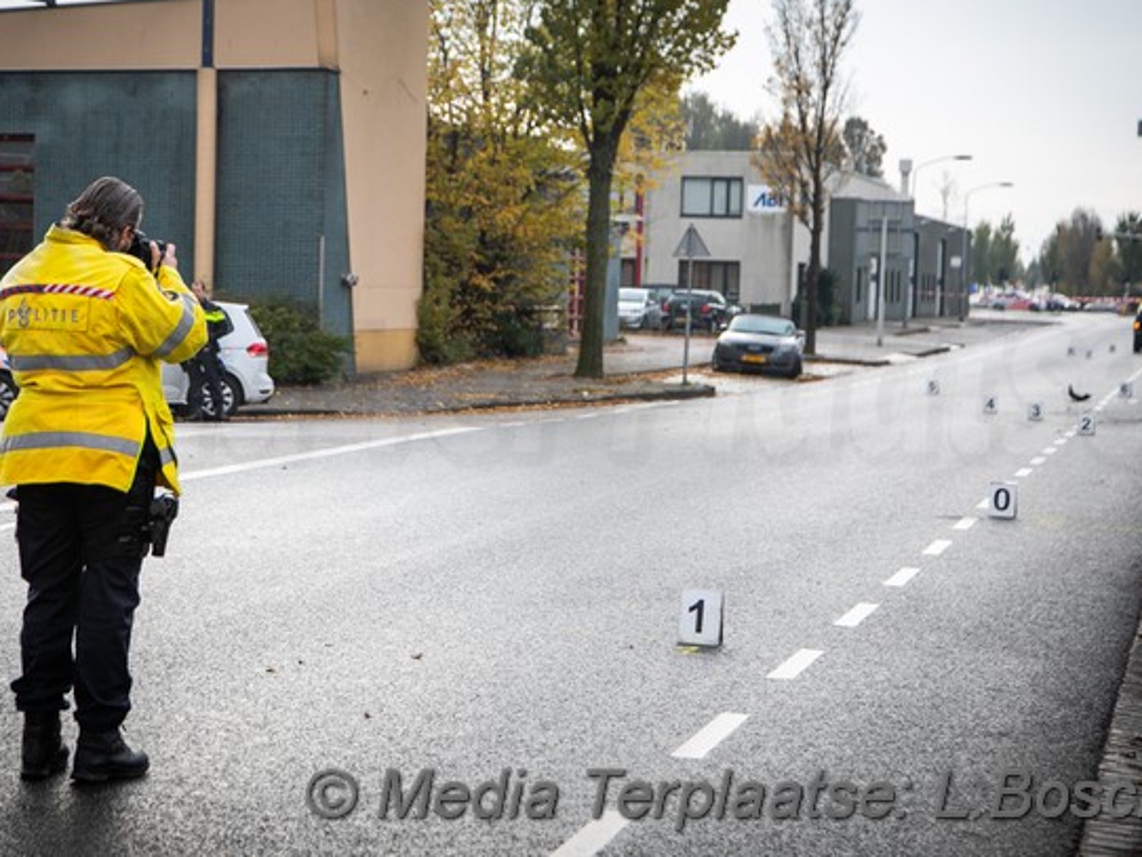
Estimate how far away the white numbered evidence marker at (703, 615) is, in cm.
734.8
